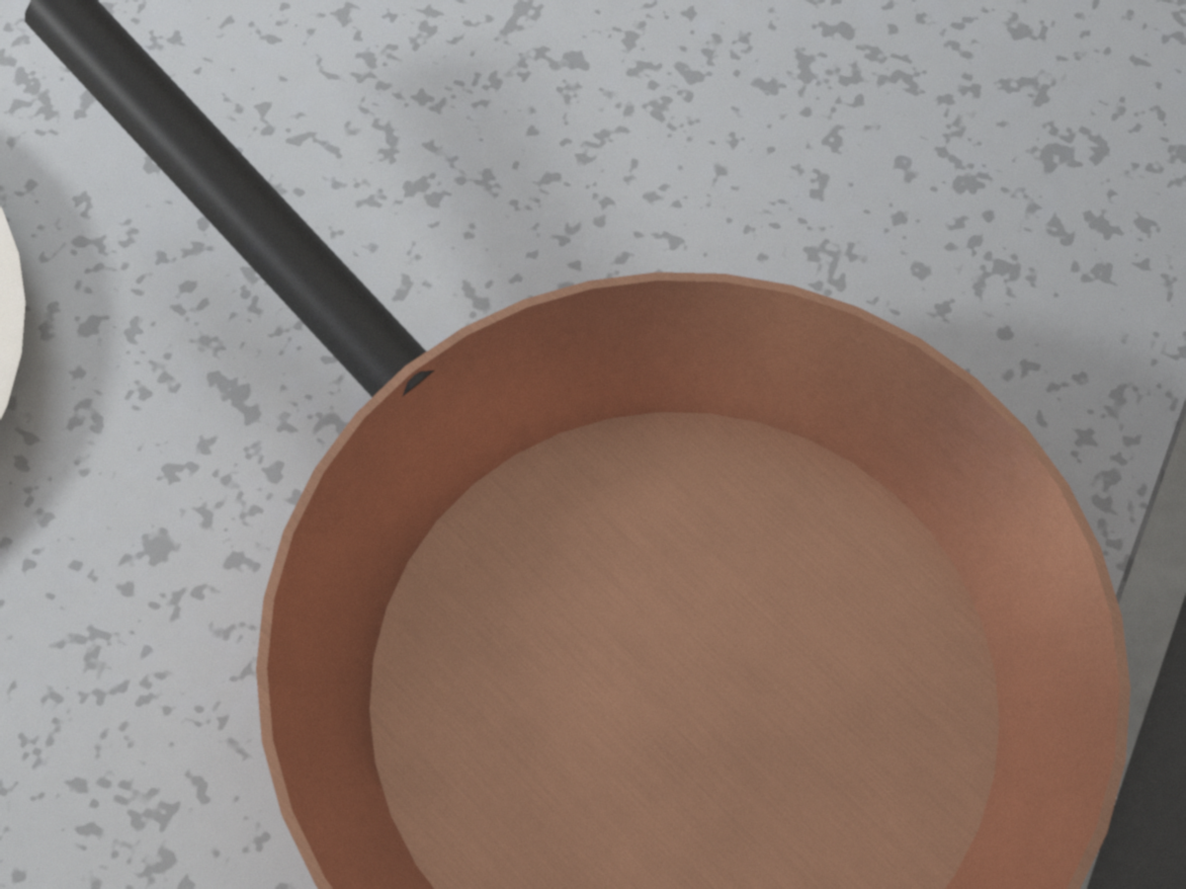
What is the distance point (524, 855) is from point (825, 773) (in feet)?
0.296

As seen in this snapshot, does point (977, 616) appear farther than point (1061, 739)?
Yes

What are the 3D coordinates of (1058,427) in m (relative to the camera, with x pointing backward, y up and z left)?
(-0.583, 0.006, -0.150)

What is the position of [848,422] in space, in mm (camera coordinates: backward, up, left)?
(-566, 7, -80)

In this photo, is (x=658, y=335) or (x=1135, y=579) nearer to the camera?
(x=658, y=335)

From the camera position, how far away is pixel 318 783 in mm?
496

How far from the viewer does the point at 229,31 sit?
64.9cm

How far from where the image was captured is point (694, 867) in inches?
20.25

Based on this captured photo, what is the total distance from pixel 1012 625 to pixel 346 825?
202 mm

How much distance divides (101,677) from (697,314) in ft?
0.690

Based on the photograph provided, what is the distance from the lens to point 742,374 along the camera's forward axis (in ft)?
1.868

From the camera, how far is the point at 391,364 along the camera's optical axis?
0.538 meters

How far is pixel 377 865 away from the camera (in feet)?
1.627

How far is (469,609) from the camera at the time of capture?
54.8cm

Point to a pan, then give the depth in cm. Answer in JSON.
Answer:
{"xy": [656, 582], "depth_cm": 55.3}

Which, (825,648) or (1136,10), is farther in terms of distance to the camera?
(1136,10)

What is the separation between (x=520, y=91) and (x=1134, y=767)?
0.998m

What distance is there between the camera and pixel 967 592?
0.553 meters
